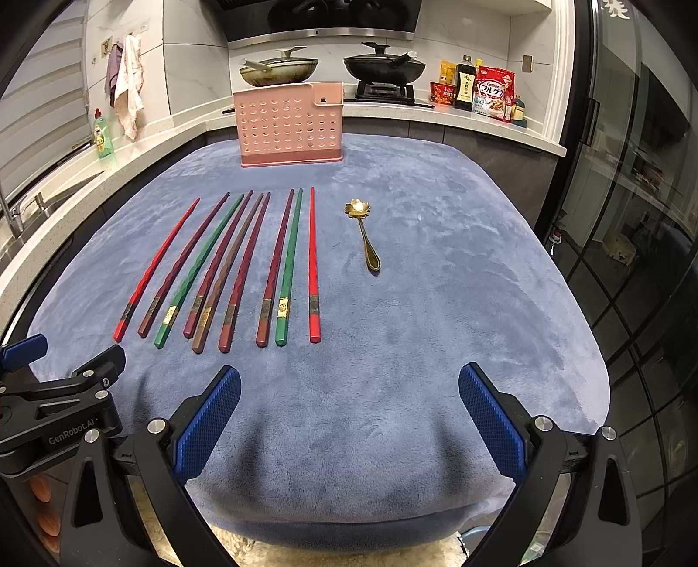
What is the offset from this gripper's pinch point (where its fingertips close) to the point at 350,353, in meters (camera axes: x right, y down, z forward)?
(-0.001, 0.004, 0.051)

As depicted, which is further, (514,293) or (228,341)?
(514,293)

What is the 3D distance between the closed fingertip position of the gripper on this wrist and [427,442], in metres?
0.068

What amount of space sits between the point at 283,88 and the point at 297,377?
41.7cm

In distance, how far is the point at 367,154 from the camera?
46.8 cm

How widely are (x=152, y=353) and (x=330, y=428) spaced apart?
14.8 centimetres

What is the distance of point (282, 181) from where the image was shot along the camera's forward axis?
370 mm

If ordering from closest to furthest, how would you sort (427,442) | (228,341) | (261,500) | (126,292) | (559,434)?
(559,434) < (261,500) < (427,442) < (228,341) < (126,292)

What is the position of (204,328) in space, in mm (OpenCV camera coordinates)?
(-110, 26, 181)

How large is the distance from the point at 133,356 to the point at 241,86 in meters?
1.478

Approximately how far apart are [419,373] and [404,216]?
0.194 m

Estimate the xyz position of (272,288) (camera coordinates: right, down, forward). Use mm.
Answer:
(-64, -3, 214)

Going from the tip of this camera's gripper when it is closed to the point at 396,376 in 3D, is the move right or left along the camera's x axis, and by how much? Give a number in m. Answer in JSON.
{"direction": "right", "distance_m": 0.028}

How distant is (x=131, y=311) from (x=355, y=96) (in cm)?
100.9

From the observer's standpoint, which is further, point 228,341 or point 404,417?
point 228,341

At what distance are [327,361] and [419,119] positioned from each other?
2.700 feet

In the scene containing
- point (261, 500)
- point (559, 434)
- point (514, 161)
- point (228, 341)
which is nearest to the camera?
point (559, 434)

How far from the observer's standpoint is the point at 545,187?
2.734 feet

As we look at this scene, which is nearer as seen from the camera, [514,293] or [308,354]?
[308,354]

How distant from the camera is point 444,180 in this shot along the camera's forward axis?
1.299ft

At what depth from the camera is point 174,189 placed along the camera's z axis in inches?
14.71

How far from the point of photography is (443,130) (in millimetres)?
731

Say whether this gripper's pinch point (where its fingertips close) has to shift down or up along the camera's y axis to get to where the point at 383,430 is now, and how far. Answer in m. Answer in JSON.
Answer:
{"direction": "down", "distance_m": 0.043}

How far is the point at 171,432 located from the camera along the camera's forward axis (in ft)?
0.208

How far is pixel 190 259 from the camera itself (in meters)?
0.243

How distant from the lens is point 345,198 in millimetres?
330

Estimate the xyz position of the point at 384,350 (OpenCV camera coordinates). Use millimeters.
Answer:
(23, 39, 182)
